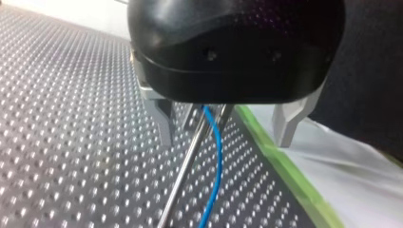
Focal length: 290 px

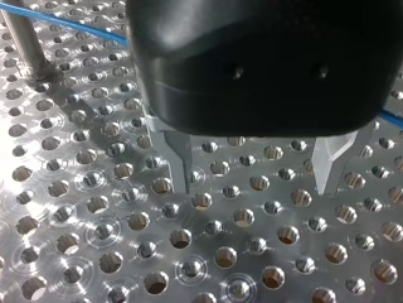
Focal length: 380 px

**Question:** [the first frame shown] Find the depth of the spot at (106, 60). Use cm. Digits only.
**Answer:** 58.4

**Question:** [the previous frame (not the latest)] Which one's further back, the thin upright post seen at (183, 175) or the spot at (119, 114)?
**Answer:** spot at (119, 114)

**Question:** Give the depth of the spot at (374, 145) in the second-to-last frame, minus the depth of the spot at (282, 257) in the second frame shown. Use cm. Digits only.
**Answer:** 60.6

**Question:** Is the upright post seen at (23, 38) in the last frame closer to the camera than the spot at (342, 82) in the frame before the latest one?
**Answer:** Yes

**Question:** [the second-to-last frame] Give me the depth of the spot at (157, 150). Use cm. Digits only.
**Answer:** 36.2

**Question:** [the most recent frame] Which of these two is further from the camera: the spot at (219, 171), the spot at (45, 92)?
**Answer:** spot at (45, 92)

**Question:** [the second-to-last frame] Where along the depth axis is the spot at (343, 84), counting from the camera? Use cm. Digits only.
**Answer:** 78.7

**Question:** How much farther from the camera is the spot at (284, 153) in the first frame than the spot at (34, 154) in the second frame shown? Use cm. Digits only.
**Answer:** 30.9

